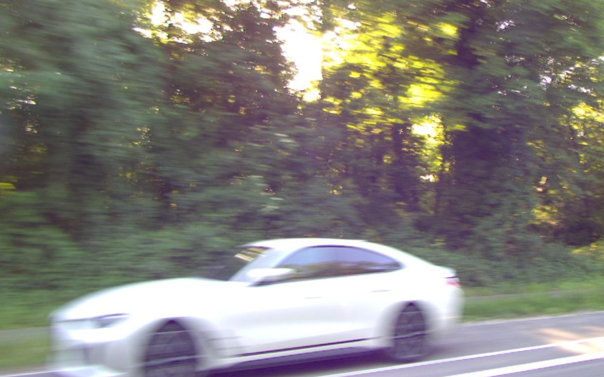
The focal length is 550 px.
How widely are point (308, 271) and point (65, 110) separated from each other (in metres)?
8.03

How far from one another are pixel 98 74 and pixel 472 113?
11.6 metres

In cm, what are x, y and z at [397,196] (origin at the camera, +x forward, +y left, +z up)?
(2235, -396, -32)

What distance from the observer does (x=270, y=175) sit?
16393 millimetres

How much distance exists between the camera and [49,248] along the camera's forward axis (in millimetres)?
11658

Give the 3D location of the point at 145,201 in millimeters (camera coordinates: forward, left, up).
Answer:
(13642, 3785, -320)

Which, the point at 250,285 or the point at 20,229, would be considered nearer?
the point at 250,285

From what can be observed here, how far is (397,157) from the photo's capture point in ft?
75.0

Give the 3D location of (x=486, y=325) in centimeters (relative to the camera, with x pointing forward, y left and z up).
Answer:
(859, -300, -214)

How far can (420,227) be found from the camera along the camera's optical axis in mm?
19659

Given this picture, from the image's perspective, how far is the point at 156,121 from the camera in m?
13.9

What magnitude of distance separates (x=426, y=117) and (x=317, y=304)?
35.7ft

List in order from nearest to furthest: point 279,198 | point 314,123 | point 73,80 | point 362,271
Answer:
1. point 362,271
2. point 73,80
3. point 279,198
4. point 314,123

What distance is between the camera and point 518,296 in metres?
11.2

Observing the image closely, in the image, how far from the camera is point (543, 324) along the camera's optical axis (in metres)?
8.77

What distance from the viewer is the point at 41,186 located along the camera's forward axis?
37.8ft

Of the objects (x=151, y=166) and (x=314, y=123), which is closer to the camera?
(x=151, y=166)

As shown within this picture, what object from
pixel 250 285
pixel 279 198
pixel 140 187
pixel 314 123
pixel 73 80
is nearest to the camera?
pixel 250 285

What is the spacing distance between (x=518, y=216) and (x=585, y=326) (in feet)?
31.6

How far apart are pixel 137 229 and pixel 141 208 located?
1.59 feet

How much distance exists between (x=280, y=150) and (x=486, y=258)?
715 centimetres

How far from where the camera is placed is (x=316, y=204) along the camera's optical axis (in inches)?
584

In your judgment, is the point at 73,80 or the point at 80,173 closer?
the point at 73,80
